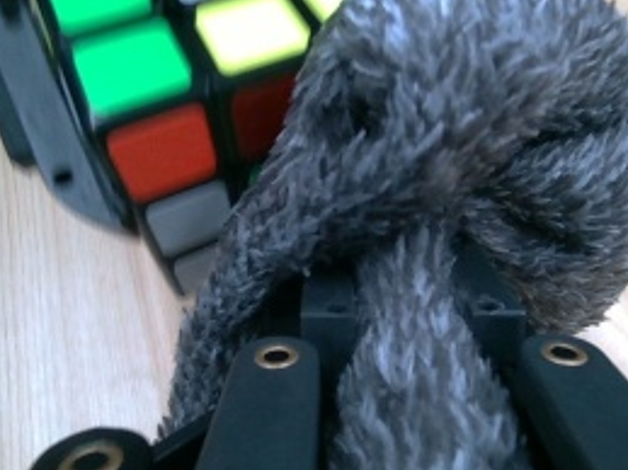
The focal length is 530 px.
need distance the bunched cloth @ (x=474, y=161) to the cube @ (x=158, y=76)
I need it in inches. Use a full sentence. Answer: The distance of the bunched cloth from the cube is about 1.8 inches.
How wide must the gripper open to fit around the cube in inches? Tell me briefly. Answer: The real width of the cube is roughly 0.6 inches.
